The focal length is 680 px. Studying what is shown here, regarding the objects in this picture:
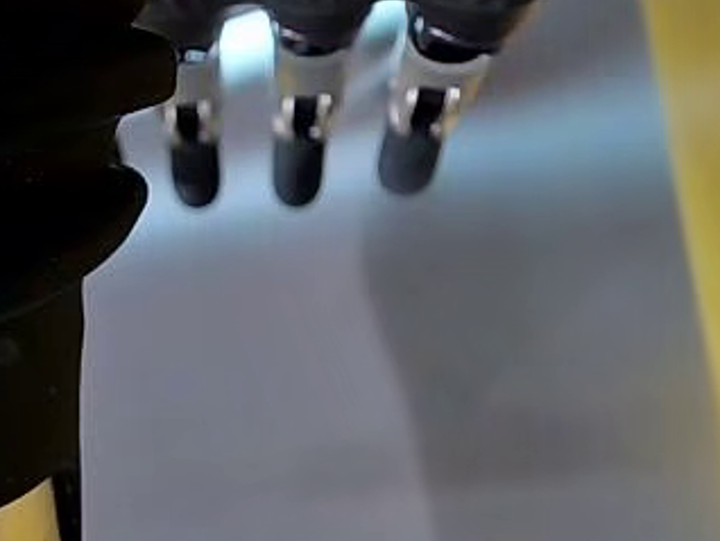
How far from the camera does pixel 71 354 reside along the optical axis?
0.260 ft

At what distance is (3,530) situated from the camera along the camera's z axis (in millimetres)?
78

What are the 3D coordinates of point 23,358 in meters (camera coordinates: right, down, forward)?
(-0.037, 0.010, 0.069)

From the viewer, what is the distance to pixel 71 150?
6.5 cm

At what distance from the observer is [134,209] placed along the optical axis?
0.244 ft

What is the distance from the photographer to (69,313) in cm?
7.6

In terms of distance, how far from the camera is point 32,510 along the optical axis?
82mm

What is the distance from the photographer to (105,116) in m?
0.062

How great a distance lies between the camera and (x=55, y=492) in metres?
0.085

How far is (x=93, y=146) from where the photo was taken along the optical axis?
69mm
